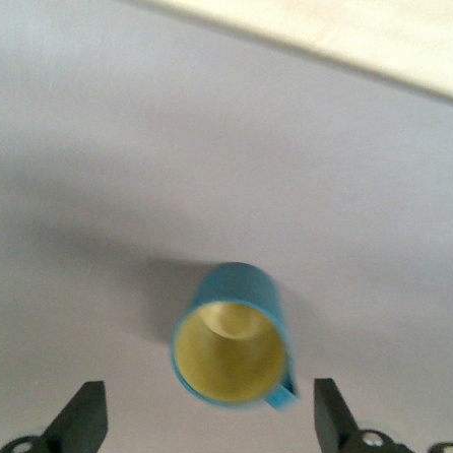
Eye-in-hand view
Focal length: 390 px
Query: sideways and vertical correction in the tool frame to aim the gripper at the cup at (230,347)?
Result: right by 0.005 meters and down by 0.053 meters
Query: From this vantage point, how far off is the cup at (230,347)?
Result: 0.350 meters
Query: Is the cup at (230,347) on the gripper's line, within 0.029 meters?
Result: no
